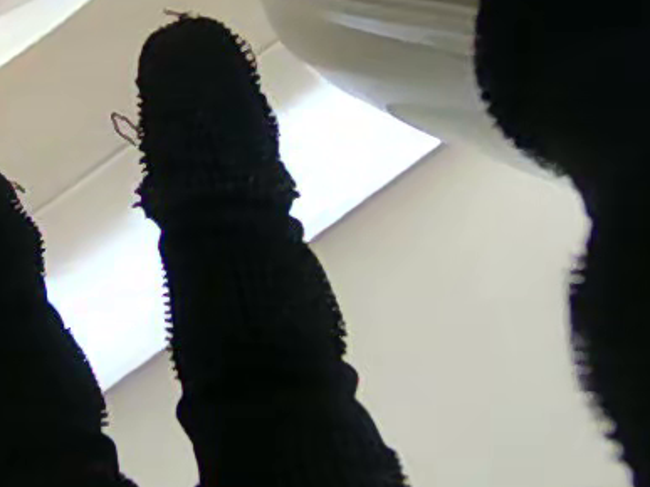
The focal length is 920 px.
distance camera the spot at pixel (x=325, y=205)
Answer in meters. 0.429 metres
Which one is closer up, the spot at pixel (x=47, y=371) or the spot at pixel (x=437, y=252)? the spot at pixel (x=47, y=371)
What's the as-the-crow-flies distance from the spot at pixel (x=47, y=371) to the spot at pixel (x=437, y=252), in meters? 0.345 metres
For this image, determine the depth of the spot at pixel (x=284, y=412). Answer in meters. 0.110 metres
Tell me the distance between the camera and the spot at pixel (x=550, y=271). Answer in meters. 0.456 metres
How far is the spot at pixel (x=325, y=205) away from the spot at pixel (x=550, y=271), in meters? 0.104 metres
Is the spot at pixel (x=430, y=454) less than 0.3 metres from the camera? no
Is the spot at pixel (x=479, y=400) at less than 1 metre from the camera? yes
